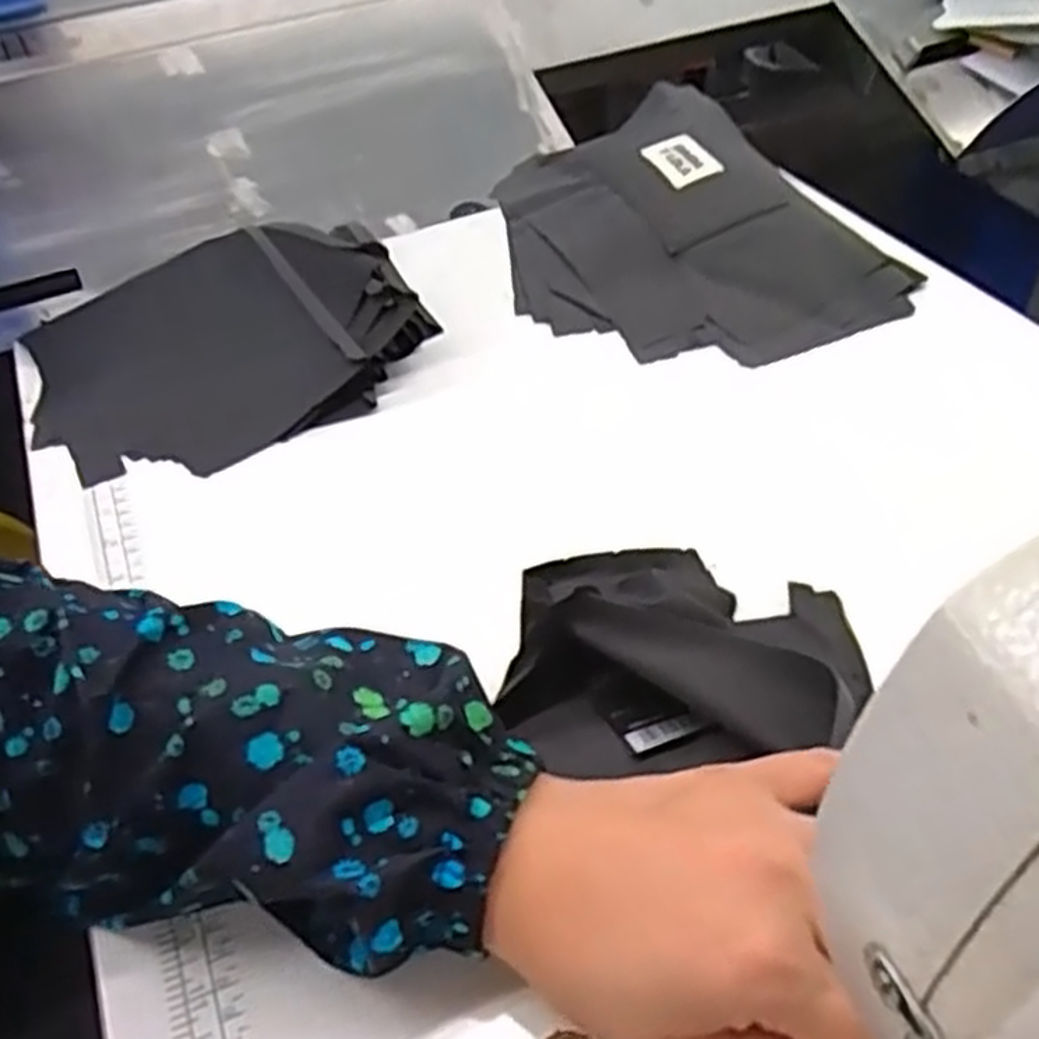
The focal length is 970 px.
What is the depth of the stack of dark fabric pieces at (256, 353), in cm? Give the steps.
Endpoints: (30, 445), (411, 288)
True span ≈ 24.7 cm
Span in pixels = sqrt((411 - 30)^2 + (445 - 288)^2) = 412 px
Distance = focal length * true span / span in pixels = 970 * 24.7 / 412 = 58.2 cm
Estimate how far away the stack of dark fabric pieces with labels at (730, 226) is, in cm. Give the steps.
Endpoints: (511, 276), (923, 276)
True span ≈ 27.0 cm
Span in pixels = 923 - 511 = 412 px
Distance = focal length * true span / span in pixels = 970 * 27.0 / 412 = 63.6 cm
